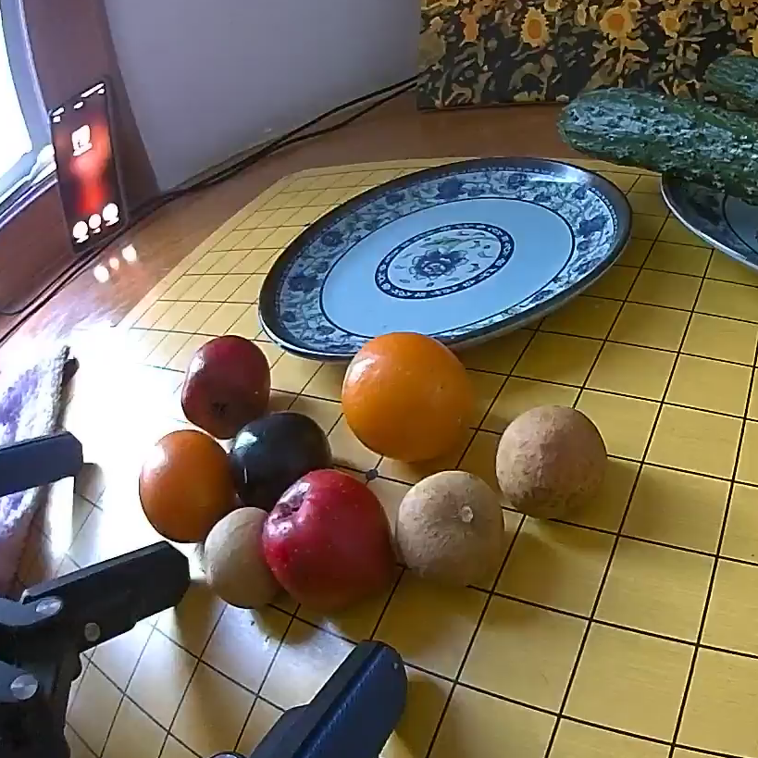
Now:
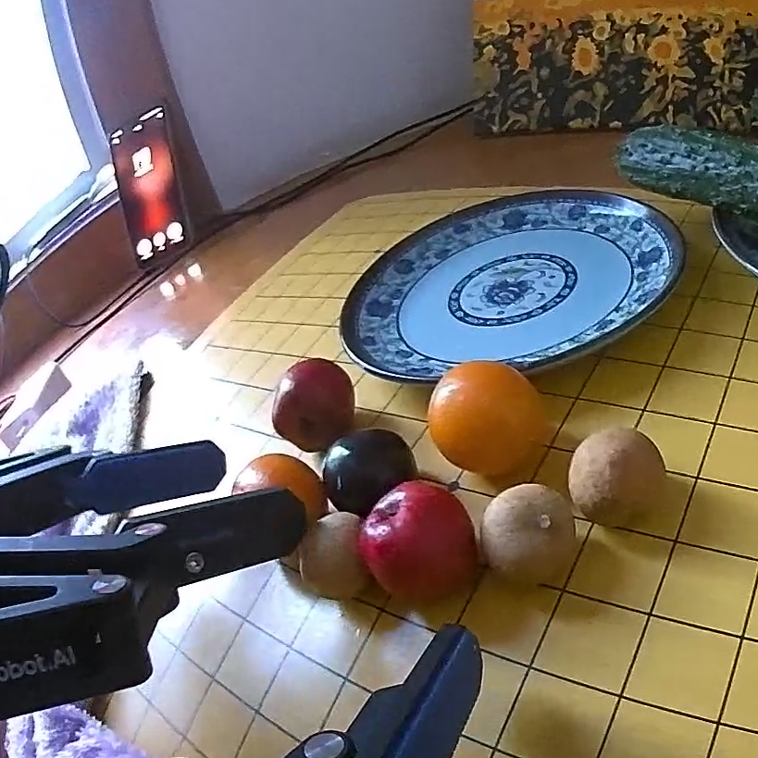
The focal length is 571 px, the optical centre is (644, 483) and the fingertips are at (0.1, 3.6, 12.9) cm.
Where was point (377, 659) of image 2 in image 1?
[289, 673]
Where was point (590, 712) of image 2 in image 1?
[525, 733]
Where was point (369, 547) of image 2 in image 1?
[271, 548]
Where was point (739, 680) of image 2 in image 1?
[696, 695]
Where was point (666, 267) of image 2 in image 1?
[610, 236]
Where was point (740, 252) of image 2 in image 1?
[691, 220]
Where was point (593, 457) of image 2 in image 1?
[524, 439]
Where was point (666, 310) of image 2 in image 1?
[609, 280]
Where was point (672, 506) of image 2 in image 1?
[615, 495]
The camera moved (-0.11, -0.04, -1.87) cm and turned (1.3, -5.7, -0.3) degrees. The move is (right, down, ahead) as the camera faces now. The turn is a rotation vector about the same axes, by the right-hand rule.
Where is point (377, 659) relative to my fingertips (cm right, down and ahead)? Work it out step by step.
In image 1: (289, 673)
Lens distortion: too large to triangulate
Depth by eye ≈ 13.7 cm
Right of the camera ≈ -7.2 cm
Down from the camera ≈ 4.8 cm
From the fingertips = (right, down, depth) − fingertips = (-7.2, 4.8, 13.7) − (0.1, 3.6, 12.9) = (-7.3, 1.2, 0.8) cm
Between the fingers? no
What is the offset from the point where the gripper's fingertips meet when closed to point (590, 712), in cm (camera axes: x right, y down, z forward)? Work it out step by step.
In image 1: (525, 733)
Lens distortion: too large to triangulate
Depth by eye ≈ 12.7 cm
Right of the camera ≈ -1.3 cm
Down from the camera ≈ 5.4 cm
From the fingertips = (right, down, depth) − fingertips = (-1.3, 5.4, 12.7) − (0.1, 3.6, 12.9) = (-1.4, 1.8, -0.2) cm
Between the fingers? maybe
